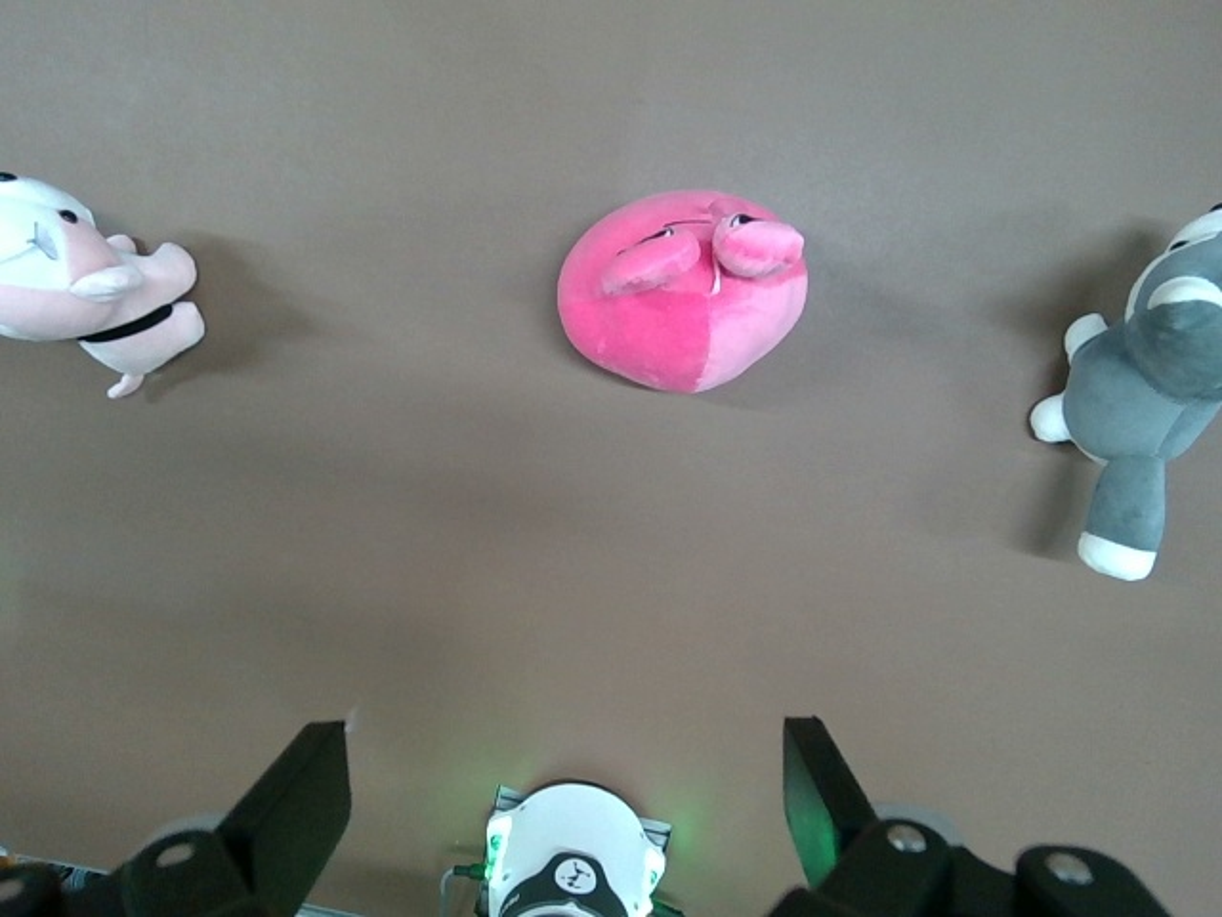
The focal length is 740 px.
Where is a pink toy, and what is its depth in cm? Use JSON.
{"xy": [684, 285], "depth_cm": 49.1}
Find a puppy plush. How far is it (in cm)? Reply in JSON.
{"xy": [1138, 400], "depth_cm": 55.3}
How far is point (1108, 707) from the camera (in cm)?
70.4
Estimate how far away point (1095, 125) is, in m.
0.590
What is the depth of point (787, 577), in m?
0.693
